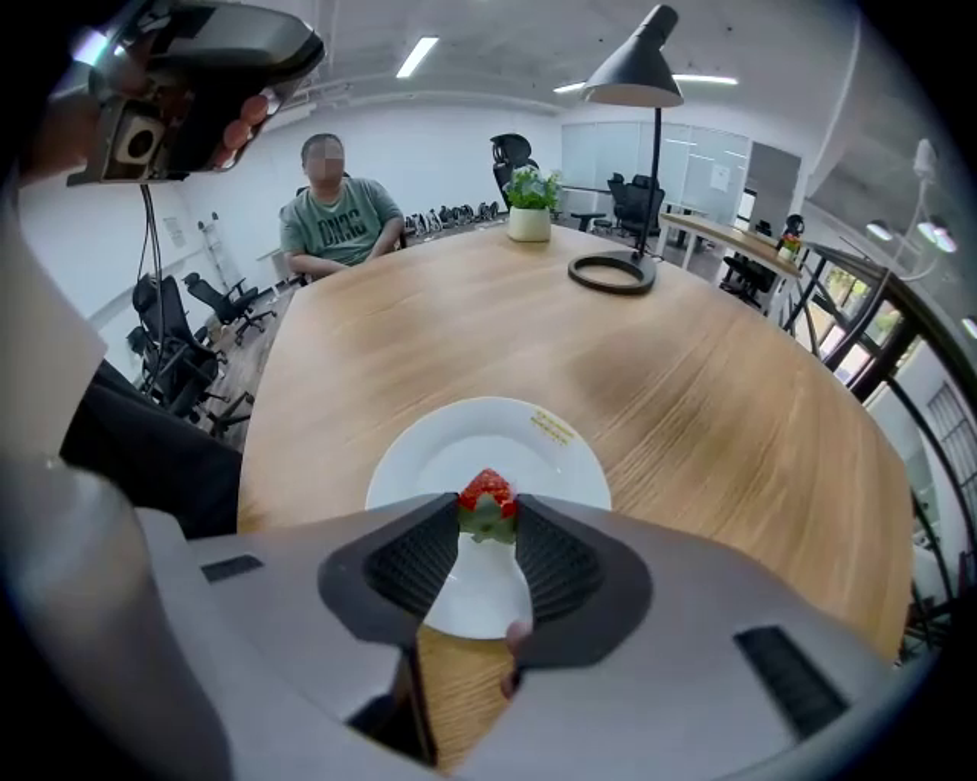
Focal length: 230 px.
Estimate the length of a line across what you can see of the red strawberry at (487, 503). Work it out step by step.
Actual size ≈ 3.1 cm
Endpoints: (487, 470), (487, 539)
Apparent size = 539 - 470 = 69 px
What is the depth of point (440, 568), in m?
0.072
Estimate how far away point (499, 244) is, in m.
0.508
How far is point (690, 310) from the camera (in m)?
0.277
